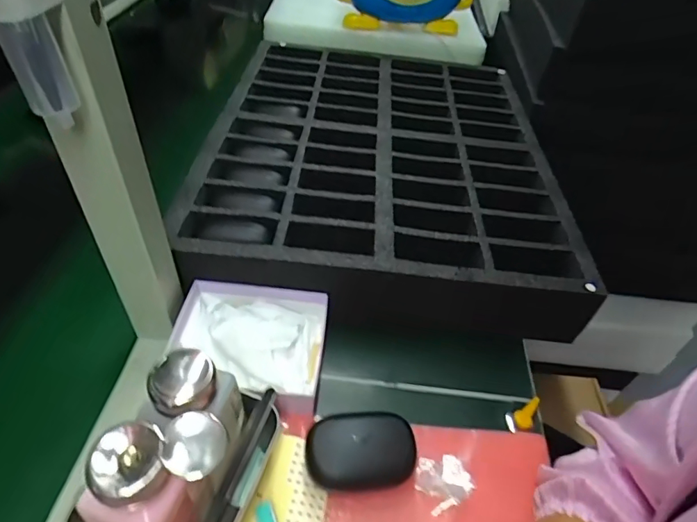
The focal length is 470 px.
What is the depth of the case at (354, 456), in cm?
36.8
